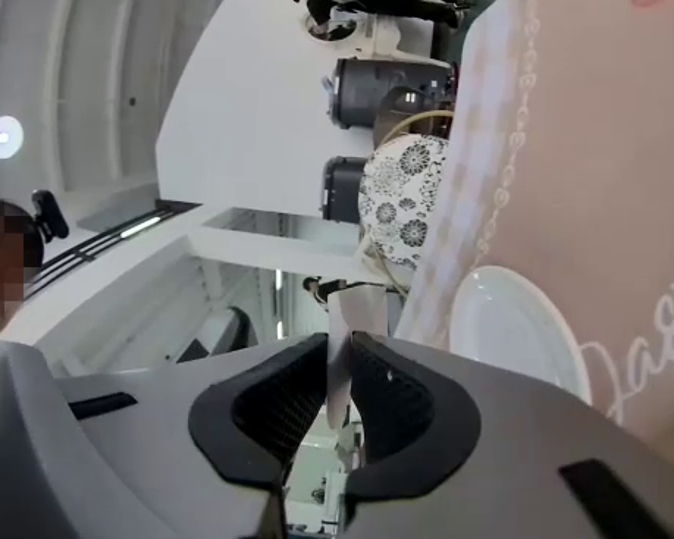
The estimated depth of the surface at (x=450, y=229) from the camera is 0.24 meters.
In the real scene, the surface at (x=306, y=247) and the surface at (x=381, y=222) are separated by 1.26 meters, point to point.
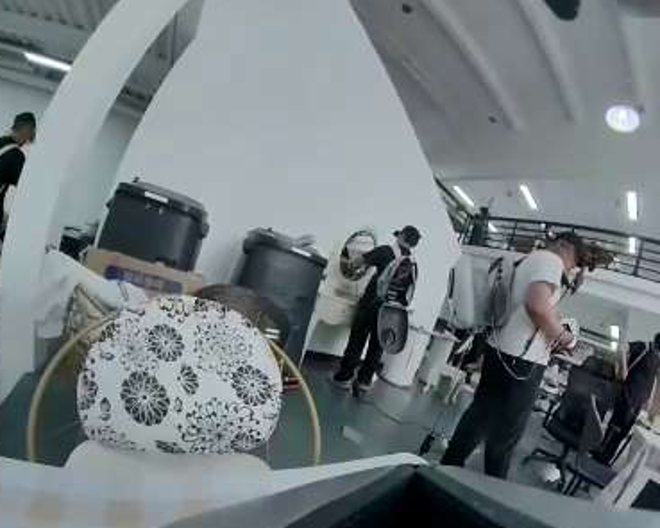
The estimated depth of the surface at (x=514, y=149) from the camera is 5.04 meters.
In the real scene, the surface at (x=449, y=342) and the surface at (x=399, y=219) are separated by 1.65 meters, point to point.
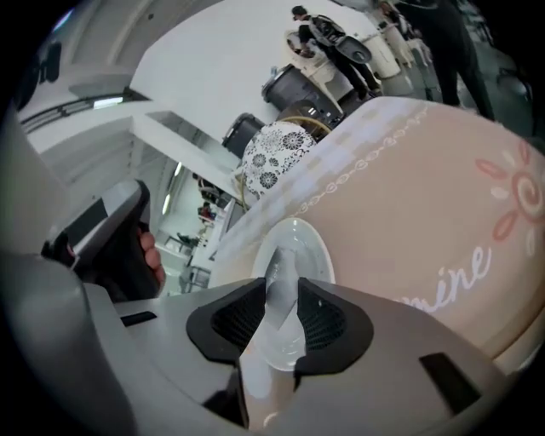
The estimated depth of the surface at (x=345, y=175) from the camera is 0.16 meters.
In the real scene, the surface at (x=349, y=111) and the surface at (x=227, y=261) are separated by 2.19 meters, point to point.
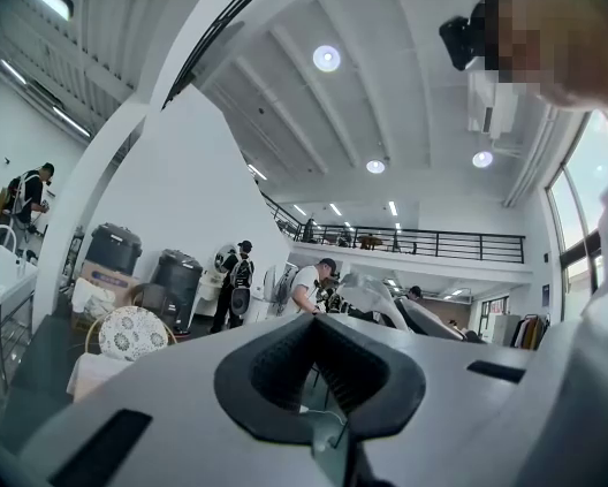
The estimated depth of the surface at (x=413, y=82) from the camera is 2.46 meters.
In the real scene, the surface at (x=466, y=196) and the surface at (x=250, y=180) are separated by 6.34 meters, point to point.
